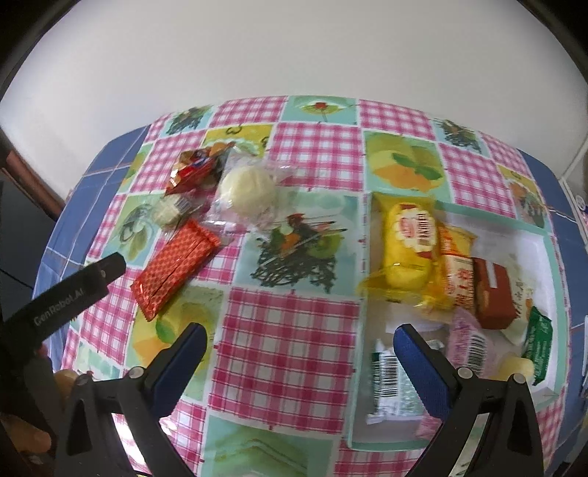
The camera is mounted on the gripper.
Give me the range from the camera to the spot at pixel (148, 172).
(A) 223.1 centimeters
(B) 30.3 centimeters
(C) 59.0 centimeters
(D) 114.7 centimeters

B

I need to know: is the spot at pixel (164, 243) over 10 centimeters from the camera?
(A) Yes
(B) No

A

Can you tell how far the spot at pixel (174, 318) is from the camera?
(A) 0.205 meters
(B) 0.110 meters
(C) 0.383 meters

A

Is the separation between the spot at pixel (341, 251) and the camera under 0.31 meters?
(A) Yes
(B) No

A

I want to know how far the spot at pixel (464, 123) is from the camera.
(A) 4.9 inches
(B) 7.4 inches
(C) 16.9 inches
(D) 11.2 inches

D

